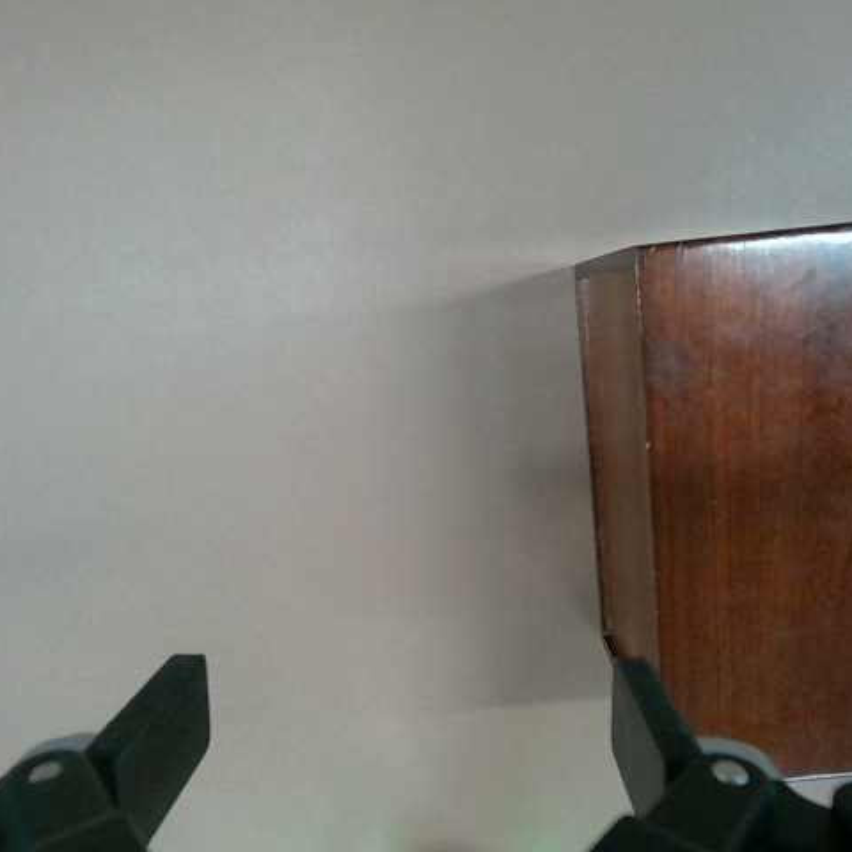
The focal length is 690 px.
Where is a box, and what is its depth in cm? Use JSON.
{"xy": [819, 499], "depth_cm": 40.4}
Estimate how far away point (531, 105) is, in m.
0.563
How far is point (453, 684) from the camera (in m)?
0.660
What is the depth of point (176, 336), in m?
0.603
